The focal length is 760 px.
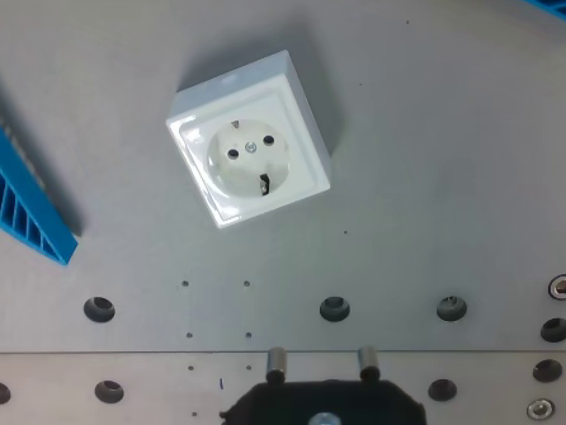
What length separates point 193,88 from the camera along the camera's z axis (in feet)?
1.294

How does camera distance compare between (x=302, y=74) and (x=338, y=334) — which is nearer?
(x=302, y=74)

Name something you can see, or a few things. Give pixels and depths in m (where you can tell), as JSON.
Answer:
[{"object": "grey perforated metal plate", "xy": [470, 169], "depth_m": 0.419}, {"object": "black two-pin plug", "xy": [324, 407]}, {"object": "square white plastic socket", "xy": [250, 140], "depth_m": 0.377}]

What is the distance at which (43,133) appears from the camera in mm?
410

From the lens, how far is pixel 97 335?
464 mm

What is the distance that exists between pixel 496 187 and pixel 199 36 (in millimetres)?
179

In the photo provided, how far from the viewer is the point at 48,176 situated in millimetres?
420

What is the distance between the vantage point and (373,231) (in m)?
0.434

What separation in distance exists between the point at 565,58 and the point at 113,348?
303 millimetres

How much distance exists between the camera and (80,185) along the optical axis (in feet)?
1.385

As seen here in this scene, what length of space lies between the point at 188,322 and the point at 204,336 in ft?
0.045

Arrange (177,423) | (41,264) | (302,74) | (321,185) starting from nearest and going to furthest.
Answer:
(321,185)
(302,74)
(41,264)
(177,423)

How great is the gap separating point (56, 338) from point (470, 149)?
26.6 centimetres

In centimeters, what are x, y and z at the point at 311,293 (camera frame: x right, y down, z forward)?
(1.7, 4.8, 45.1)

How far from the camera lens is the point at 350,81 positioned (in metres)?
0.399

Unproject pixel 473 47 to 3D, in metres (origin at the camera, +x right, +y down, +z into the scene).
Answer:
(0.097, -0.083, 0.392)

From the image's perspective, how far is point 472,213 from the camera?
0.430 meters

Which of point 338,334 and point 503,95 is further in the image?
point 338,334
